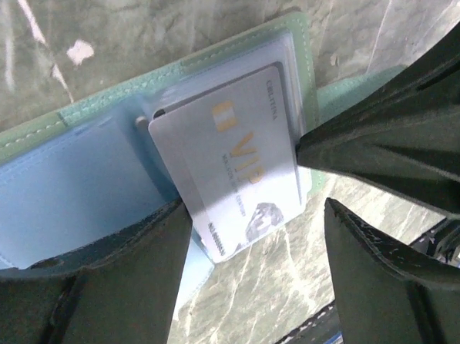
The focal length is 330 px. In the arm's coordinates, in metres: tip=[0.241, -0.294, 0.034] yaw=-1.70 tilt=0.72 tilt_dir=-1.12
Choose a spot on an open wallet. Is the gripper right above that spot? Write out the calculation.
Open wallet: pixel (38, 186)
Where the gripper would land: (248, 196)
Offset right in the image ≈ -0.076 m
Offset up in the image ≈ 0.024 m
Image right, in the arm's axes = (cos(yaw), sin(yaw)) = (cos(-1.70), sin(-1.70)) = (-0.129, -0.992)
Image up, in the arm's axes = (-sin(yaw), cos(yaw)) = (0.992, -0.129)
Move = offset right × image right + offset up × image up = -0.076 × (-0.129, -0.992) + 0.024 × (0.992, -0.129) = (0.034, 0.072) m
New position = tip + move = (0.241, -0.294) + (0.034, 0.072) = (0.275, -0.222) m
Length of the move = √(0.034² + 0.072²) = 0.080 m
Lined up (within 0.02 m)? 0.080 ≥ 0.02, so no
